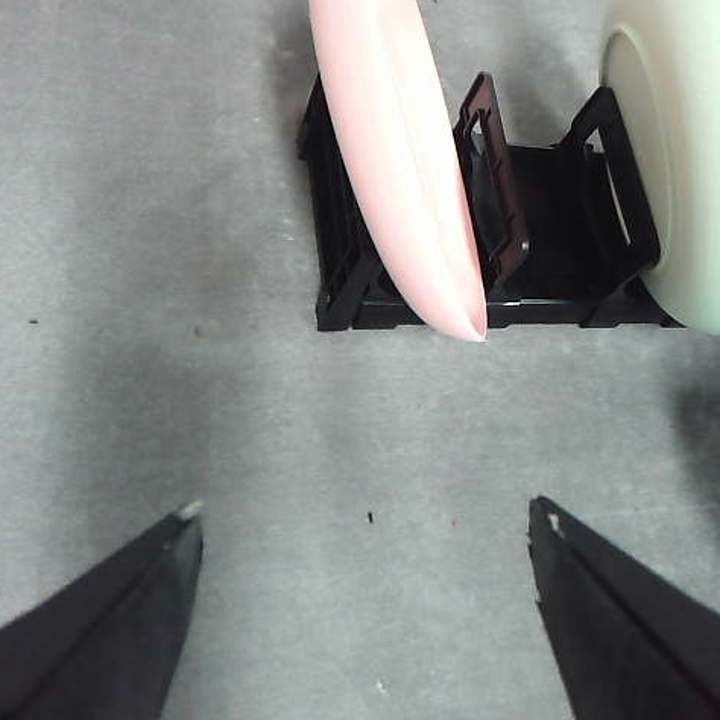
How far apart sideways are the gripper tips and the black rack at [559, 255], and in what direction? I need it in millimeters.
It comes to 112 mm to the right.
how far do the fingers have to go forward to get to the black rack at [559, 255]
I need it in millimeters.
Something like 293 mm.
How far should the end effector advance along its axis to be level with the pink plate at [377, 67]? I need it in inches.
Roughly 5.4 in ahead of the tips.
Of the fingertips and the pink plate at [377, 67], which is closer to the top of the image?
The pink plate at [377, 67] is closer to the top edge than the fingertips.
